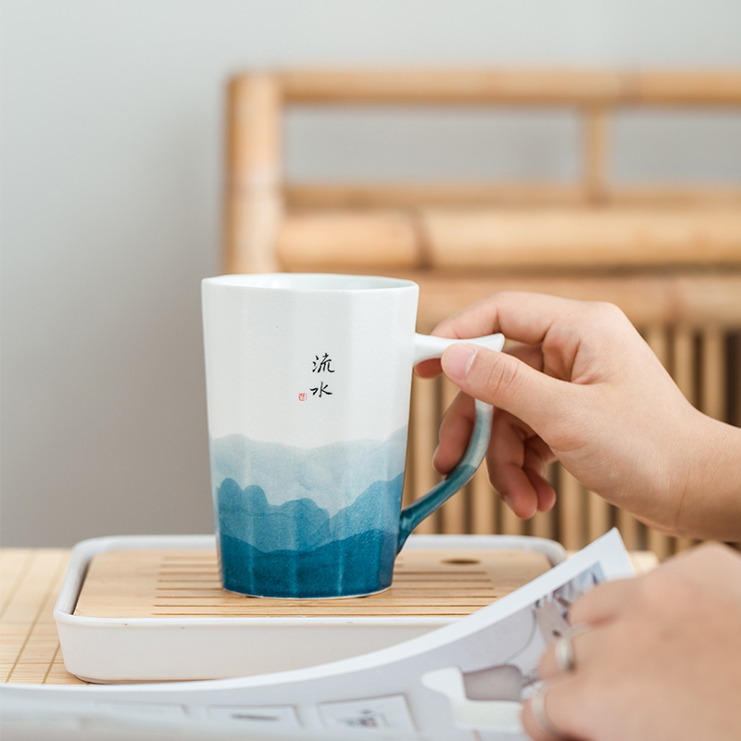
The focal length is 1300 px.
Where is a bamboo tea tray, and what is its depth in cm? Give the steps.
Location: (265, 635)
Edges: (57, 624), (561, 558)
Size in pixels = √((561 - 57)² + (624 - 558)²) = 508 px
True size ≈ 20.1 cm
Depth = focal length × true size / size in pixels = 1300 × 20.1 / 508 = 51.4 cm
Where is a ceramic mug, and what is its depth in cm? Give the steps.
Location: (316, 429)
Edges: (316, 276), (316, 596)
Size in pixels = 596 - 276 = 320 px
True size ≈ 12.8 cm
Depth = focal length × true size / size in pixels = 1300 × 12.8 / 320 = 52.0 cm
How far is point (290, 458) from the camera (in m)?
0.514
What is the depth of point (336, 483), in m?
0.517
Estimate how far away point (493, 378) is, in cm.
53.7
